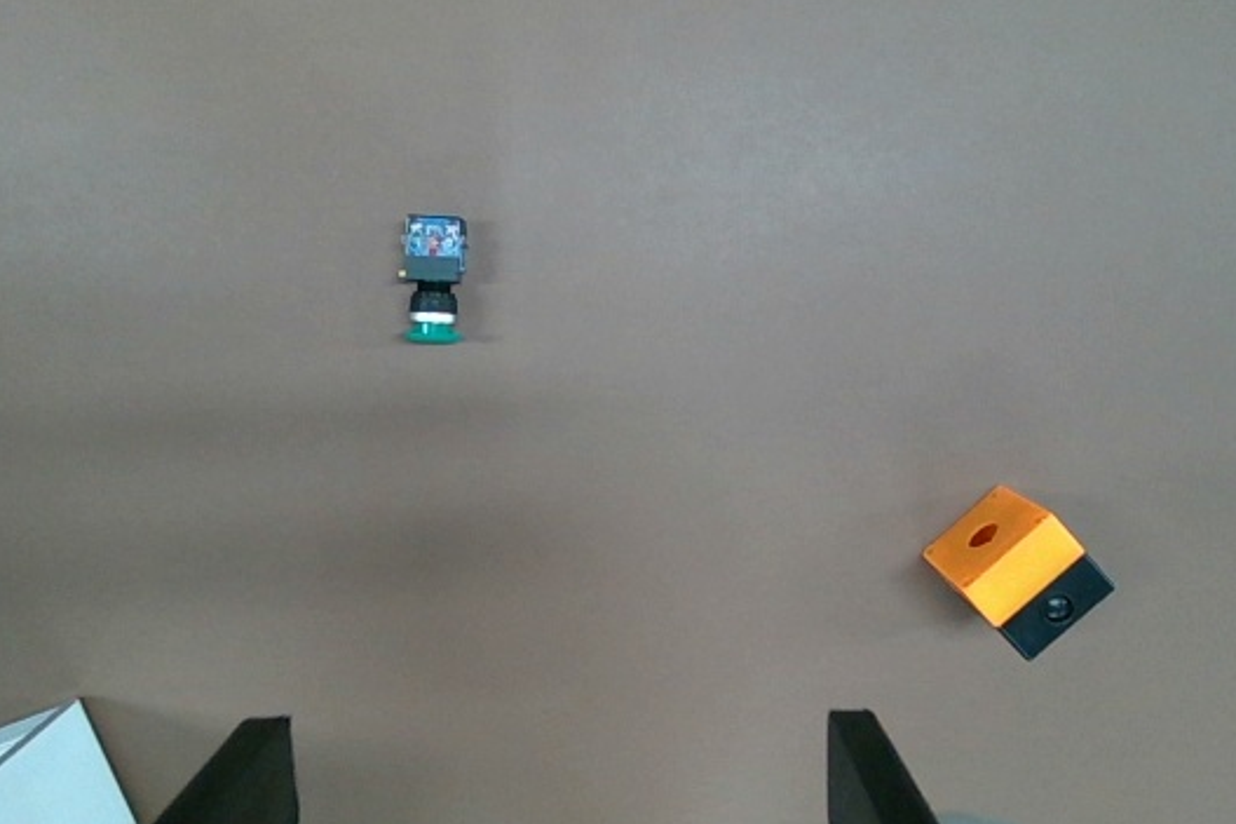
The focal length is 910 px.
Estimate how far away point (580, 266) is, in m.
0.591
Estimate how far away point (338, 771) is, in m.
0.638
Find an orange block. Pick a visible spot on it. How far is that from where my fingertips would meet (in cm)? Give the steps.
Where the fingertips would meet: at (562, 728), depth ~ 16.4 cm
Orange block: at (1004, 548), depth ~ 55.9 cm
Forward = object depth - fingertip depth = 55.9 - 16.4 = 39.5 cm
Right of the fingertips ~ 24.7 cm
Down from the fingertips ~ 3.3 cm
Total distance = sqrt(forward**2 + right**2 + down**2) = sqrt(39.5**2 + 24.7**2 + 3.3**2) = 46.7 cm
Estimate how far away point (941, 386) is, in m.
0.607
